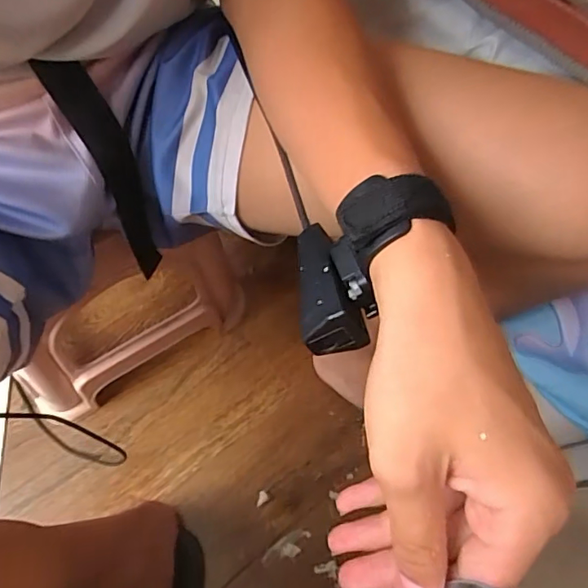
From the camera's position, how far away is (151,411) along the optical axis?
0.73m

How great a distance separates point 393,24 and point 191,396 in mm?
556

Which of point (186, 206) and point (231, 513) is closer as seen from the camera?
point (186, 206)

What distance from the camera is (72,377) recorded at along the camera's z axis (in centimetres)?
64.3

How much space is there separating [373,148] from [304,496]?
22.50 inches

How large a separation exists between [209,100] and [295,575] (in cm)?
59.0

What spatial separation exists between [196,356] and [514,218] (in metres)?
0.56

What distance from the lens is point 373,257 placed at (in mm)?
229

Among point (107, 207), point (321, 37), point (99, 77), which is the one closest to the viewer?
point (321, 37)

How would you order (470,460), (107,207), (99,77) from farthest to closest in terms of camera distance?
1. (107,207)
2. (99,77)
3. (470,460)

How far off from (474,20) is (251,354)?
0.54 metres

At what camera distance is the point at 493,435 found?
193mm

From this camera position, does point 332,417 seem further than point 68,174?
Yes

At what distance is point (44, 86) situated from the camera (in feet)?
1.11

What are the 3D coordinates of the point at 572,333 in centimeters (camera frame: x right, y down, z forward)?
(24.9, 3.5, 47.4)

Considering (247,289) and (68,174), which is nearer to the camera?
(68,174)

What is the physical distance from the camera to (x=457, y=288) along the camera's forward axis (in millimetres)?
211

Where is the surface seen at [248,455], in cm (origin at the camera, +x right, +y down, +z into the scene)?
(-6.5, 22.4, 72.2)

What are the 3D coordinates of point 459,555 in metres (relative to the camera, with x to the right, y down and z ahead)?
(0.065, 0.103, 0.213)

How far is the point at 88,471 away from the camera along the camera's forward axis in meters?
0.69

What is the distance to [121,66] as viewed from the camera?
1.192ft

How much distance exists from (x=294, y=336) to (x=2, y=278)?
0.49m

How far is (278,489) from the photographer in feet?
2.33
